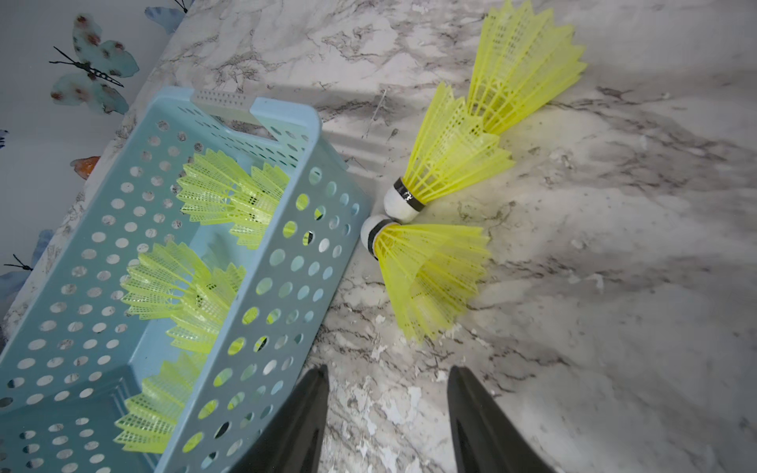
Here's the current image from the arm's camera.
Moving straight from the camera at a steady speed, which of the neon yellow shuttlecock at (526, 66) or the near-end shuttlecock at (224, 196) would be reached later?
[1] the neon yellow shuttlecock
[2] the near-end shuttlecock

2

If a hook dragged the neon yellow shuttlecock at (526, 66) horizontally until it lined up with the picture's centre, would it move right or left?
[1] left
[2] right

1

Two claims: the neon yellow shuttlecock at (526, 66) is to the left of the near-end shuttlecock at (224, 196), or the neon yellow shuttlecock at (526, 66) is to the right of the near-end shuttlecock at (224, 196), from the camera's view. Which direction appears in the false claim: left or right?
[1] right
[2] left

2

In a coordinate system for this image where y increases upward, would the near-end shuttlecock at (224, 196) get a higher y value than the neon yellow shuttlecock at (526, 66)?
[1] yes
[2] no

2

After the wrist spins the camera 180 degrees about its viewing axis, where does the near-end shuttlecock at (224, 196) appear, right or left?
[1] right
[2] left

1

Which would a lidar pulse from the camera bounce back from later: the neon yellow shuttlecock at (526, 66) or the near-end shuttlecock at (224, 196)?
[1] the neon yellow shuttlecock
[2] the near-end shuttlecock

2

